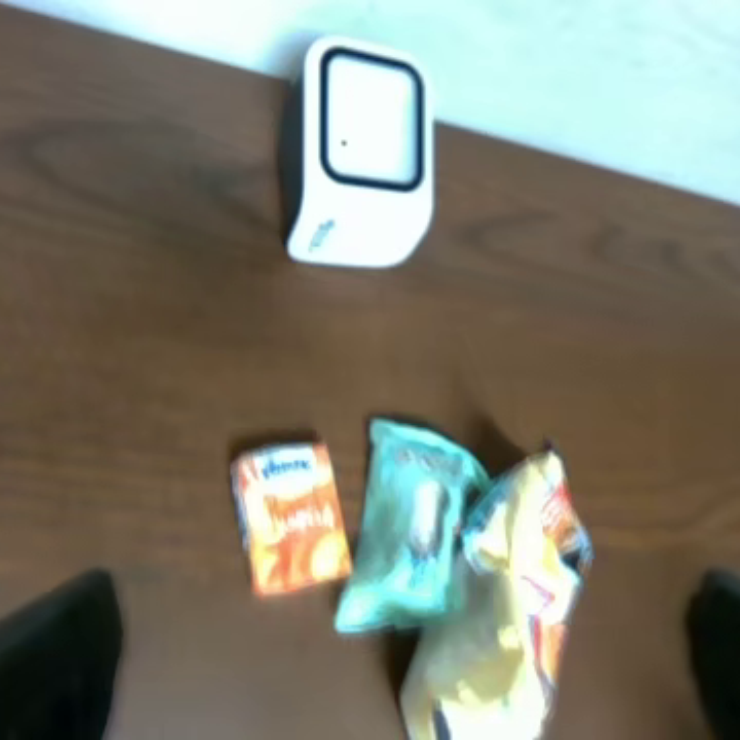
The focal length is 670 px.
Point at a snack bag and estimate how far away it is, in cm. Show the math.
Pixel: (424, 473)
Opposite edges: (397, 625), (432, 433)
Apparent span = √((432 - 397)² + (625 - 433)²) = 195 px
Real span ≈ 11.3 cm
Depth = focal length × real span / apparent span = 670 × 11.3 / 195 = 38.8 cm
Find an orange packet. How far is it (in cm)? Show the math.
Pixel: (282, 479)
Opposite edges: (275, 447), (304, 586)
Apparent span = √((304 - 275)² + (586 - 447)²) = 142 px
Real span ≈ 7.5 cm
Depth = focal length × real span / apparent span = 670 × 7.5 / 142 = 35.4 cm
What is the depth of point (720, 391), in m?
0.59
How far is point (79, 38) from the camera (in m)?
0.41
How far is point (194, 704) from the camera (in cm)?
33.2
